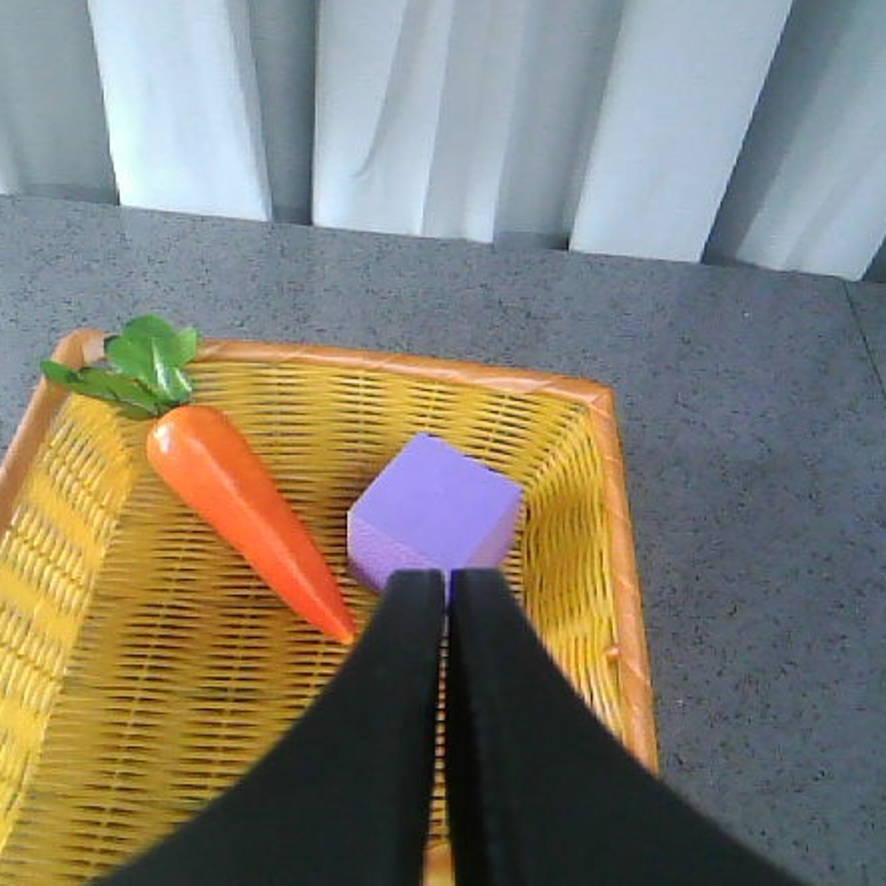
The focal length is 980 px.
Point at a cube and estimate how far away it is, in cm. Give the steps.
Location: (443, 513)
Opposite edges: (367, 491), (495, 565)
Apparent size = √((495 - 367)² + (565 - 491)²) = 148 px
True size ≈ 7.1 cm
Depth = focal length · true size / apparent size = 980 · 7.1 / 148 = 47.0 cm
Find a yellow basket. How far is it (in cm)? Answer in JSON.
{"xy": [112, 669], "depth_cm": 45.1}
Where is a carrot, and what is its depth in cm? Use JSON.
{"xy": [204, 459], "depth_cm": 46.5}
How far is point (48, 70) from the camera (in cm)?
61.9
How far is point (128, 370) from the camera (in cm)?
48.2
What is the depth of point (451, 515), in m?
0.454
